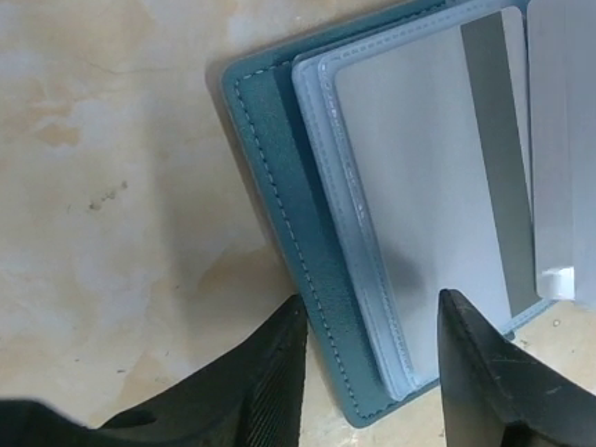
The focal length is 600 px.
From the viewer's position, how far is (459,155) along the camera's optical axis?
147 mm

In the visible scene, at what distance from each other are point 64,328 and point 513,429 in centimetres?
10.2

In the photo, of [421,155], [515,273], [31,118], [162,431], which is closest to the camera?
[162,431]

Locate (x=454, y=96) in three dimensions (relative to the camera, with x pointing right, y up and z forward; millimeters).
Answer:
(38, 31, 142)

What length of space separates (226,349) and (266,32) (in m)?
0.08

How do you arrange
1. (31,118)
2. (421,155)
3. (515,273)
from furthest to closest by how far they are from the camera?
(515,273), (421,155), (31,118)

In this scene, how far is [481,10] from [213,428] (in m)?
0.12

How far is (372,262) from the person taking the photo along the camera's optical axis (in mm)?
148

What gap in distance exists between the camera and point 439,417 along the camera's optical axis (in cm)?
18.3

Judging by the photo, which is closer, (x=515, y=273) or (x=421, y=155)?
(x=421, y=155)

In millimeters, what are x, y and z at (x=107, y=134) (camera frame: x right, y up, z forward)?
(-38, 18, 128)

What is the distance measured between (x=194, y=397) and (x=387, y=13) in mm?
98

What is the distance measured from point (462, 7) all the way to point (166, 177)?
0.08 m

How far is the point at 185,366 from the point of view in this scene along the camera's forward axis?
14.8cm

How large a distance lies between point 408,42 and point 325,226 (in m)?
0.05

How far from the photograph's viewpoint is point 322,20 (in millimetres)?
137

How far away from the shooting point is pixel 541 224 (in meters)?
0.16

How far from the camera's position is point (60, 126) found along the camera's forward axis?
0.12m

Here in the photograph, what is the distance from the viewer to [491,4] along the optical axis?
5.51 inches

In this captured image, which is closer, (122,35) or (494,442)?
(494,442)

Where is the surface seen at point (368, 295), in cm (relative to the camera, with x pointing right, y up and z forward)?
(1.8, -1.8, 15.0)

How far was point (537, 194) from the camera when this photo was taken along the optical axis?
15.8 cm

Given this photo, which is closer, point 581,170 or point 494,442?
point 494,442
